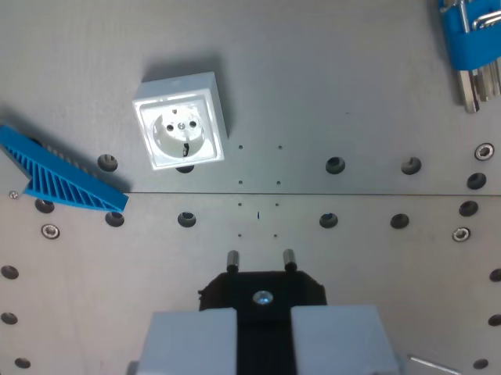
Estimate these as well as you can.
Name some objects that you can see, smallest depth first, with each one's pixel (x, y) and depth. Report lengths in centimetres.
- thin metal rod: [463, 14]; 36.2 cm
- blue hex key set: [472, 28]; 36.9 cm
- white power socket: [181, 120]; 38.3 cm
- thin metal rod: [466, 79]; 39.5 cm
- blue plastic comb: [54, 179]; 41.2 cm

